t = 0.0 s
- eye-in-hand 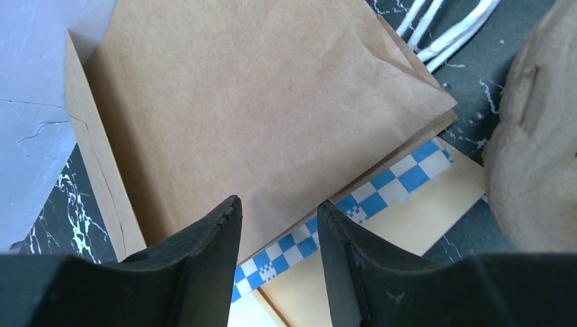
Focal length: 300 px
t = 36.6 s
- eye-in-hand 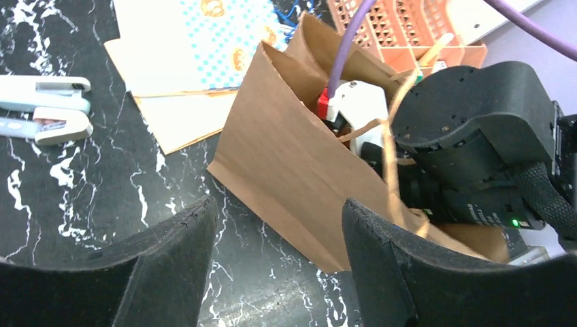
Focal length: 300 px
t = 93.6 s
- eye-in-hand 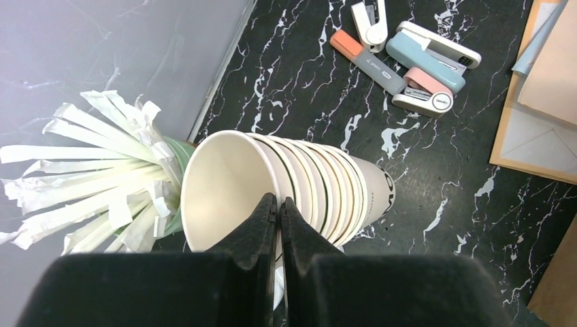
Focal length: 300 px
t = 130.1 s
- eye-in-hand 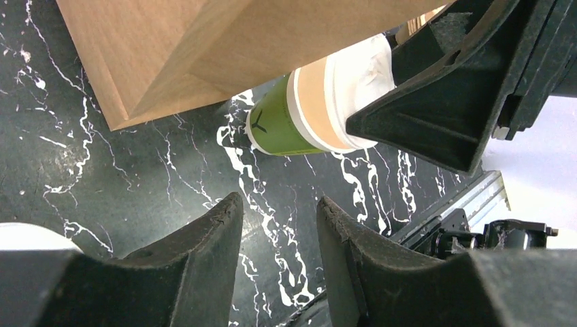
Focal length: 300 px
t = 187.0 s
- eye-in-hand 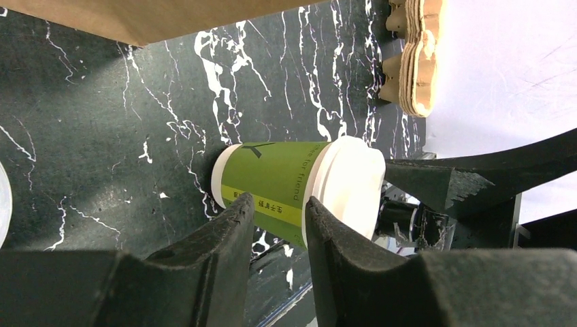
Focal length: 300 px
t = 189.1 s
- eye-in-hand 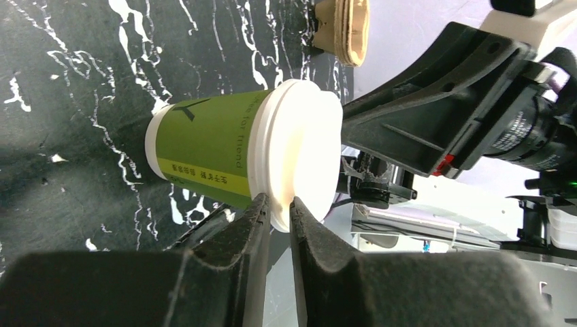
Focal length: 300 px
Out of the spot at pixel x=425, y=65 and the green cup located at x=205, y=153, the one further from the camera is the spot at pixel x=425, y=65.
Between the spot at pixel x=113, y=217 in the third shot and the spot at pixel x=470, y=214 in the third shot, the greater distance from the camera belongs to the spot at pixel x=470, y=214 in the third shot.
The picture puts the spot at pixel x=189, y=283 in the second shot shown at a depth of four inches.
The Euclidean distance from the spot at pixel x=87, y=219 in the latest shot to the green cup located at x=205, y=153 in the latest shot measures three inches.
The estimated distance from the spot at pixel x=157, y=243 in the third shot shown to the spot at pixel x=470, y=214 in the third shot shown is seventeen inches.
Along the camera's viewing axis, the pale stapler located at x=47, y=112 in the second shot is fifteen inches out.
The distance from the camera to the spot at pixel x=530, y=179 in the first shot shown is three inches.
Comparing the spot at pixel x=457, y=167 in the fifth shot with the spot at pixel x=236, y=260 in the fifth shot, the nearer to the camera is the spot at pixel x=236, y=260 in the fifth shot.
